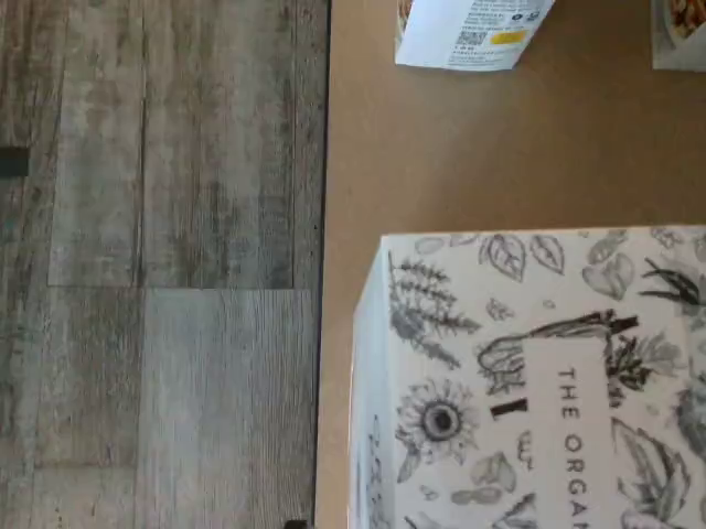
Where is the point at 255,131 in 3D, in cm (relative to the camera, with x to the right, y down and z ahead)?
(-6.3, -8.5, 39.3)

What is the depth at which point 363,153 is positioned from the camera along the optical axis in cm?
31.8

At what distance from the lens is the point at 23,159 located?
15.00 inches

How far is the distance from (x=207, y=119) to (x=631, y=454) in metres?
0.331

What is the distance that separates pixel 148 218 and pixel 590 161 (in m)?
0.241

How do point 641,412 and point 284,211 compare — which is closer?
point 641,412

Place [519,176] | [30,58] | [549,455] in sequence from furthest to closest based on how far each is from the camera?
1. [30,58]
2. [519,176]
3. [549,455]

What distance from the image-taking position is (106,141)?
0.386 meters

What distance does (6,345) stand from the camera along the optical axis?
0.365 metres

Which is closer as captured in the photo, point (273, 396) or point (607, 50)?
point (607, 50)

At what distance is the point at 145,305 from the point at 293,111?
142 mm

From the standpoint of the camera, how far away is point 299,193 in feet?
1.277

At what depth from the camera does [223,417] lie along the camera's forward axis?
0.368 meters

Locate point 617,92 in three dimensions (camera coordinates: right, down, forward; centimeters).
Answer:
(12.5, -9.0, 32.8)

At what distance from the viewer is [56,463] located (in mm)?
358

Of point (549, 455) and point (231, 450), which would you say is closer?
point (549, 455)

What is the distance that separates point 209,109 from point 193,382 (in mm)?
159

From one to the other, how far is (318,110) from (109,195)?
13.0cm

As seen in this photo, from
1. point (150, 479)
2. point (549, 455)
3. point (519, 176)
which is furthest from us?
point (150, 479)

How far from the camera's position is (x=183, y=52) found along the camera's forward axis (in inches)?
15.62

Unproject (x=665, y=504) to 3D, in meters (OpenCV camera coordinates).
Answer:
(0.053, 0.040, 0.116)

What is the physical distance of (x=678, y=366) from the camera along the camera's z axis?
4.80 inches

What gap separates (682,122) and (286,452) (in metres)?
0.266
